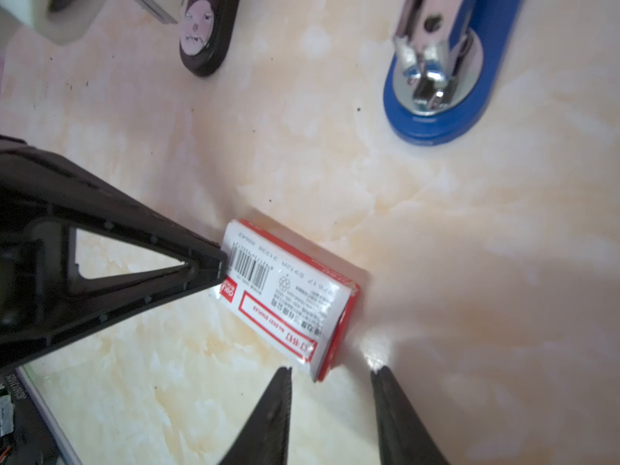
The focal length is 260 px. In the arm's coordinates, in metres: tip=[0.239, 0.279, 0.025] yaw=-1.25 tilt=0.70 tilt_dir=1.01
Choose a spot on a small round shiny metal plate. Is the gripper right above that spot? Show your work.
Small round shiny metal plate: pixel (197, 23)
Going straight down, the gripper lands at: (348, 362)
Error right in the picture ~ -0.086 m
Error up in the picture ~ 0.166 m
Picture right, in the arm's axes = (cos(yaw), sin(yaw)) = (cos(-1.25), sin(-1.25)) = (0.315, -0.949)
Picture up, in the arm's axes = (-sin(yaw), cos(yaw)) = (0.949, 0.315)
Move = error right * picture right + error up * picture up = -0.086 * (0.315, -0.949) + 0.166 * (0.949, 0.315) = (0.130, 0.134) m
Goal = tip + move = (0.239, 0.279) + (0.130, 0.134) = (0.369, 0.413) m
Length of the move = sqrt(0.130**2 + 0.134**2) = 0.187 m
Lined up (within 0.02 m)? 0.187 >= 0.02, so no
